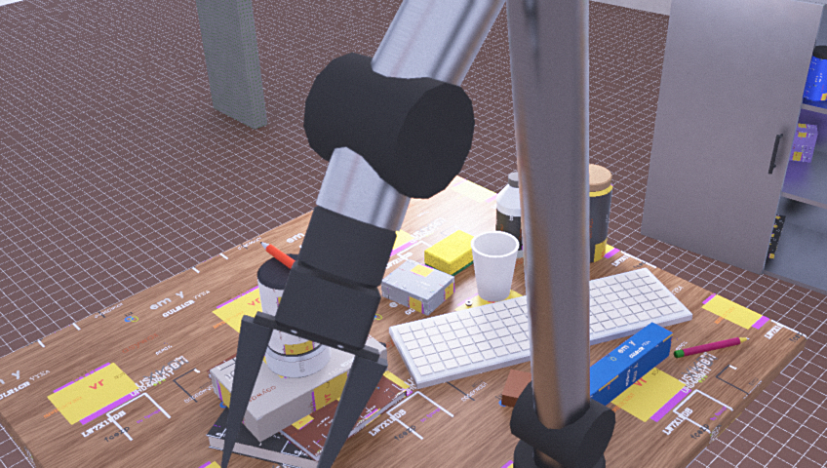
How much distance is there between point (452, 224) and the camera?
154.1 cm

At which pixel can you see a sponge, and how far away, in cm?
(451,253), 140.4 cm

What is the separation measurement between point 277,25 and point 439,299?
3.433m

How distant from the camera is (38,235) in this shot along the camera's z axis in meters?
2.800

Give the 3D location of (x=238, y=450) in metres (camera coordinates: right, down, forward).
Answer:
(-0.221, 0.275, 1.092)

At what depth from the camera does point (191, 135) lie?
3401 millimetres

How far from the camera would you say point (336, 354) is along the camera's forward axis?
113.9cm

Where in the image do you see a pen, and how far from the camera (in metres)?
(709,347), 1.227 metres

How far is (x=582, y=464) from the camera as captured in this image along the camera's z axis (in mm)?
966

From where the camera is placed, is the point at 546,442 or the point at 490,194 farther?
the point at 490,194

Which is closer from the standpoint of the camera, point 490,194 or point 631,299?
point 631,299

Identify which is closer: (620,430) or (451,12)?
(451,12)

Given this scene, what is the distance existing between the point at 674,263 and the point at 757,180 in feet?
1.136

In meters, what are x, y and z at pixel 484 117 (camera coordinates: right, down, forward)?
(0.284, -0.468, 3.462)

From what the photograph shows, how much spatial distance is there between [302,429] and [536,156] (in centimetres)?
52.5

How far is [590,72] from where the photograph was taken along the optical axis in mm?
3824

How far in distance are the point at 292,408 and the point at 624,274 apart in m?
0.592

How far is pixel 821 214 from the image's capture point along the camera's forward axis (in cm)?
263.5

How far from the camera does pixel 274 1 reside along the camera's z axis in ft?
15.813
